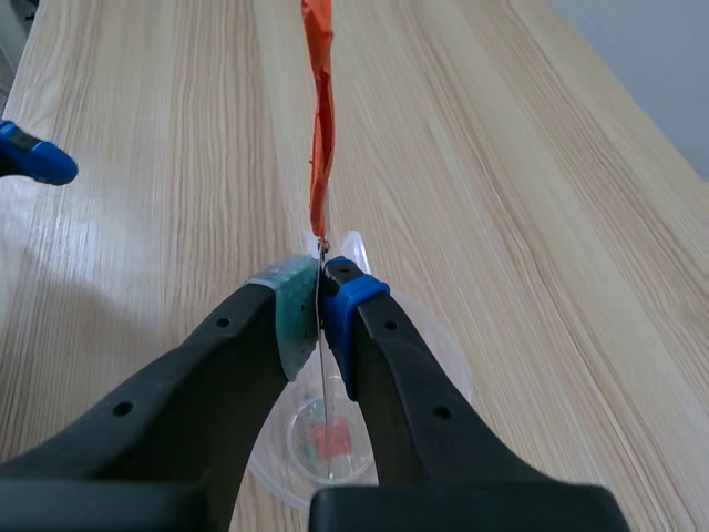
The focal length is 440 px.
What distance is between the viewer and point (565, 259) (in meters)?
0.34

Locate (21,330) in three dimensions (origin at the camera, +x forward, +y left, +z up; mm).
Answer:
(244, 194, -38)

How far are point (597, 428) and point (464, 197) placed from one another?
0.625ft

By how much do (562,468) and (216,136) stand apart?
13.28 inches

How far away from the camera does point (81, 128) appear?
1.102 ft

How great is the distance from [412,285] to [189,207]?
16.7 cm

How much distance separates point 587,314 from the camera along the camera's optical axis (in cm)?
31.0

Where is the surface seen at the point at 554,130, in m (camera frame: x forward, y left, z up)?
(0.428, -0.192, 0.133)

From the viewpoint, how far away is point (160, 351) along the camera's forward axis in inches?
9.85

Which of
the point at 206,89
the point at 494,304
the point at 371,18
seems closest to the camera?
the point at 494,304

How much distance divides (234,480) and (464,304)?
9.23 inches

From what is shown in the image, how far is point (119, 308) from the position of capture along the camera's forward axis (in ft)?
0.85

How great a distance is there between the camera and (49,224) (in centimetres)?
28.4

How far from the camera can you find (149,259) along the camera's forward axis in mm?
281

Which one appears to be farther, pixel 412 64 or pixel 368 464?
pixel 412 64

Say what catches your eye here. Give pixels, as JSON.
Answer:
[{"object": "orange tag", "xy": [319, 123]}]

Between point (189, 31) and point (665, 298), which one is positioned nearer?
point (665, 298)

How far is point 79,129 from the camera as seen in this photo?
1.098 feet
